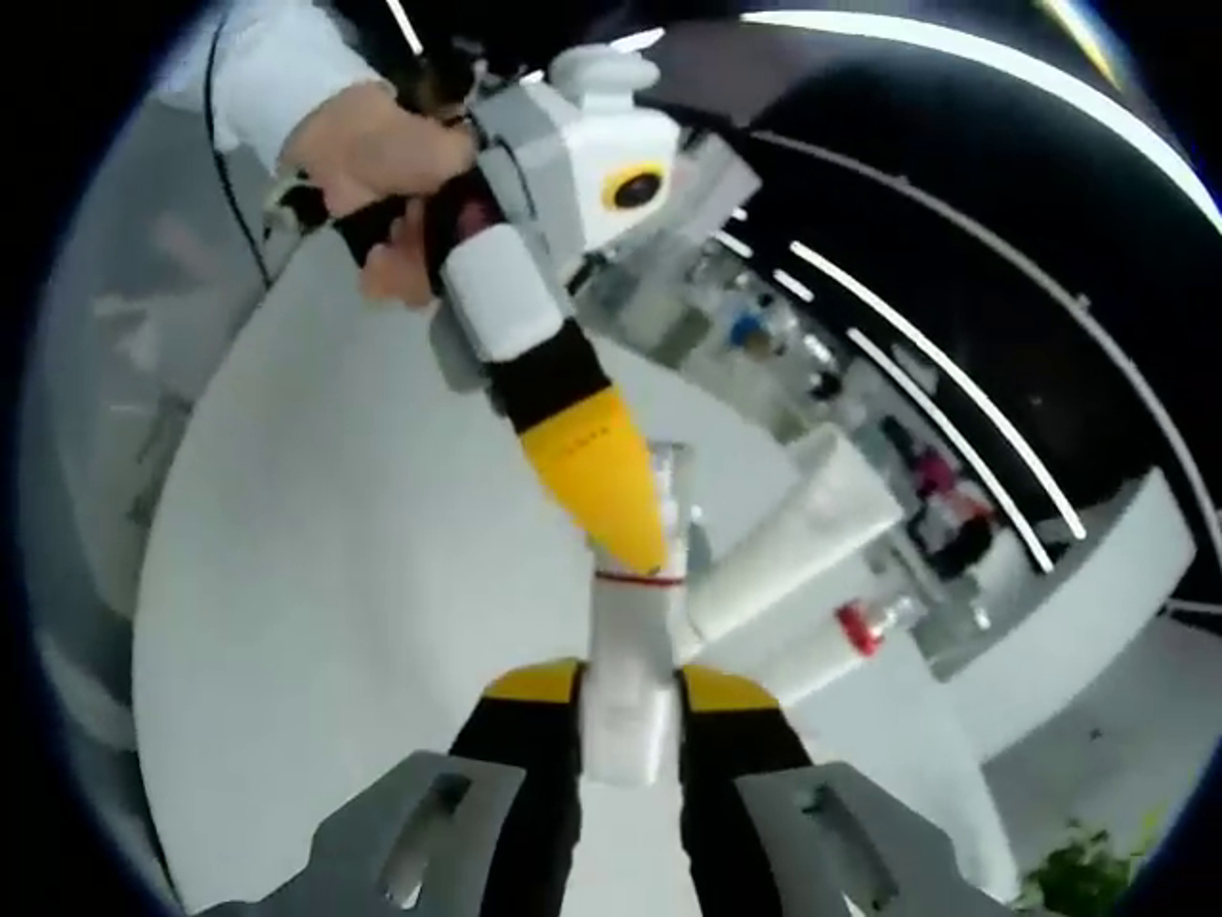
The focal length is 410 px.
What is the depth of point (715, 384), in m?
2.935
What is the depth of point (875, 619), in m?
0.197
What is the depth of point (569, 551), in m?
0.289
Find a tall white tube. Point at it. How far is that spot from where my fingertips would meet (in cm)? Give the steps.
Where the fingertips would meet: pixel (668, 643), depth ≈ 12.8 cm
Tall white tube: pixel (631, 698), depth ≈ 9.9 cm
Ahead = object depth - fingertip depth = 9.9 - 12.8 = -2.9 cm
Right of the fingertips ≈ -1.2 cm
Down from the fingertips ≈ 0.4 cm
Distance = sqrt(ahead^2 + right^2 + down^2) = sqrt((-2.9)^2 + (-1.2)^2 + 0.4^2) = 3.2 cm
